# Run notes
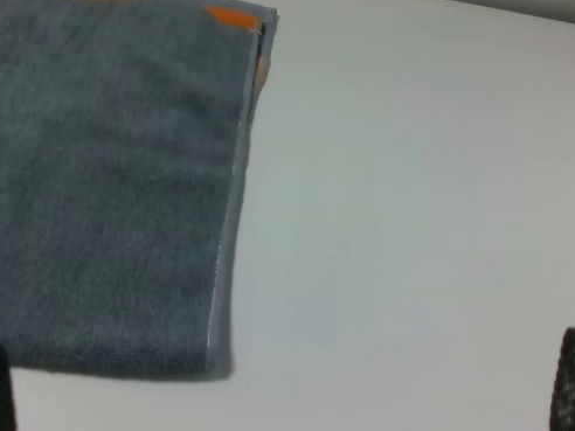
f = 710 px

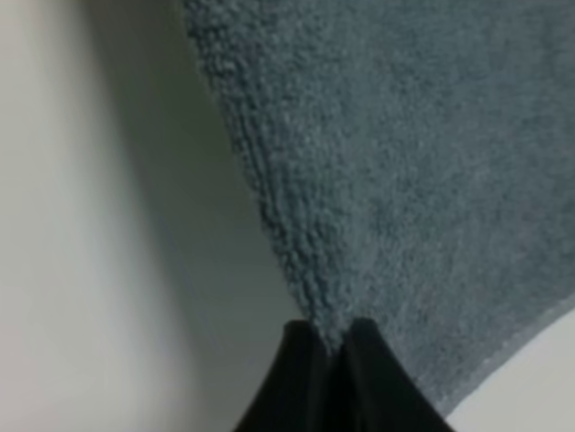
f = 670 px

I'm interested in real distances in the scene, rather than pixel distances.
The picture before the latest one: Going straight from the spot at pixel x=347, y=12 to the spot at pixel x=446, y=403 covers 36.3 cm.
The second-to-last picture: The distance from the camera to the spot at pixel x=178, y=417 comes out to 37.6 cm.
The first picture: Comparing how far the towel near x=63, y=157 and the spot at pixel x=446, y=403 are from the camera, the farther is the towel near x=63, y=157.
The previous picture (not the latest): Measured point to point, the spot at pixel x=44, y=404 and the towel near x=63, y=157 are 16.7 cm apart.
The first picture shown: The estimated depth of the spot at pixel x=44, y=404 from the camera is 37.0 cm.
